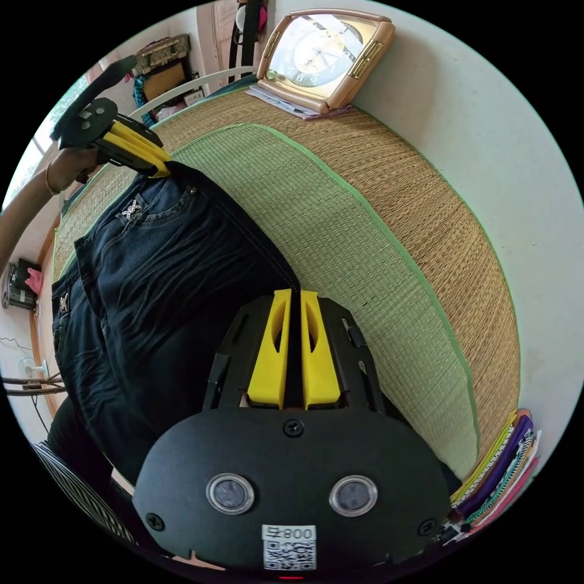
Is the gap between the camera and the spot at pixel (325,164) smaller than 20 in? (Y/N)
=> Y.
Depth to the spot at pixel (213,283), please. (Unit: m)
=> Approx. 0.153 m.
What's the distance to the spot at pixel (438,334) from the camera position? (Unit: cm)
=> Approx. 16.2 cm.
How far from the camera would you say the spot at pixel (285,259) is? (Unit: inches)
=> Approx. 6.6 in.
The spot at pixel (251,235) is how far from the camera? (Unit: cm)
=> Approx. 16.3 cm.
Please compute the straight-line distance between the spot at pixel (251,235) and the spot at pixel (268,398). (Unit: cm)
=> Approx. 15.0 cm.
